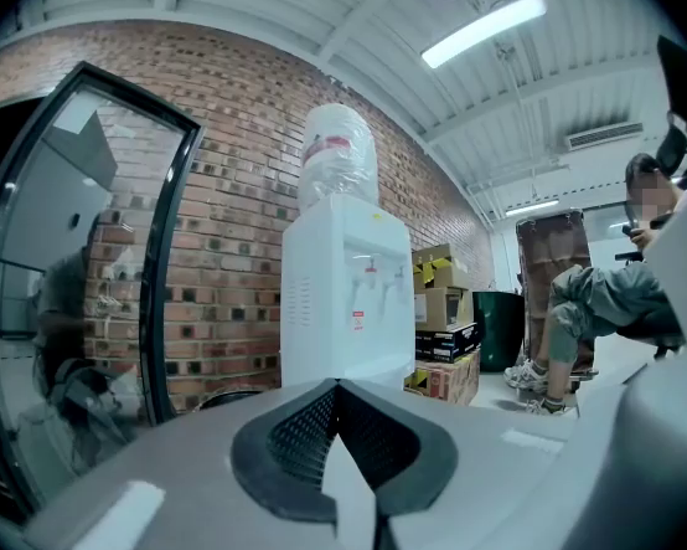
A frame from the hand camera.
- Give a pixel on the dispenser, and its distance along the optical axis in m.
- column 340, row 306, 0.360 meters
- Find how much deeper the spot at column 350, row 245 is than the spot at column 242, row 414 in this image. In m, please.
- 0.340 meters
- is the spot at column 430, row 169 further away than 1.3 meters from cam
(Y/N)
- Y
